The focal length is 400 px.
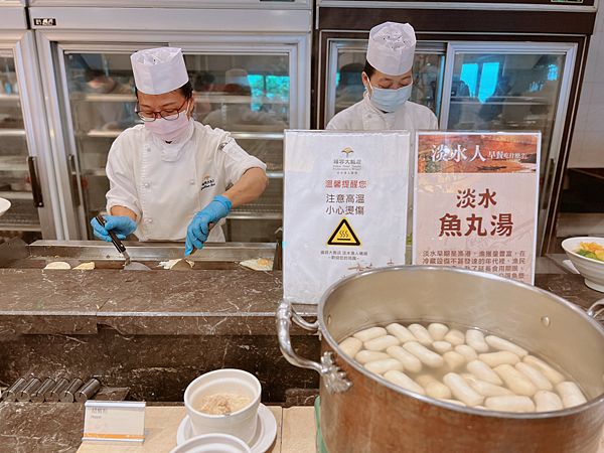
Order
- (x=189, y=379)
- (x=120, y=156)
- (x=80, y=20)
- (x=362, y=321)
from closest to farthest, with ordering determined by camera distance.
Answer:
(x=362, y=321)
(x=189, y=379)
(x=120, y=156)
(x=80, y=20)

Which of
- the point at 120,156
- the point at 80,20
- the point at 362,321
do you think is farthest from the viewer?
the point at 80,20

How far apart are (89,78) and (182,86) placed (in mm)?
1610

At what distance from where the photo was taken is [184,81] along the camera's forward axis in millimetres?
2119

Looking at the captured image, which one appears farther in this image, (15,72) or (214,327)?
(15,72)

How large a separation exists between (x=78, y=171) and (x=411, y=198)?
2.97 meters

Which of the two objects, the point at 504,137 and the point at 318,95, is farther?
the point at 318,95

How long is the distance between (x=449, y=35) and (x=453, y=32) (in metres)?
0.04

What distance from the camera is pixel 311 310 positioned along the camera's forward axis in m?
1.01

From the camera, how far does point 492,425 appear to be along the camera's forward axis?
18.3 inches

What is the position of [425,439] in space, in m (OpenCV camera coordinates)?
(0.15, 0.27, 0.50)

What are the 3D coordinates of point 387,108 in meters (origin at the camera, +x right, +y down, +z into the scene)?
(0.53, -0.73, 2.47)

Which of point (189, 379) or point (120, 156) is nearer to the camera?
point (189, 379)

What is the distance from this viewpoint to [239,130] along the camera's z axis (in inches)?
132

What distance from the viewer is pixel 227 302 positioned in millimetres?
1095

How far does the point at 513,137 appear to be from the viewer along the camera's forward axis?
94cm

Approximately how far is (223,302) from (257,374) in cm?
23

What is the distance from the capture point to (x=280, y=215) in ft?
11.4

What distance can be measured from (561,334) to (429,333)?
25cm

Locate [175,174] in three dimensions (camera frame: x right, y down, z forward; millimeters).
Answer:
(-748, -307, 2361)

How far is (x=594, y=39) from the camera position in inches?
142

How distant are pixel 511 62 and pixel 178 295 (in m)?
3.22

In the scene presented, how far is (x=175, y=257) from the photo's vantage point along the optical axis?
6.02ft
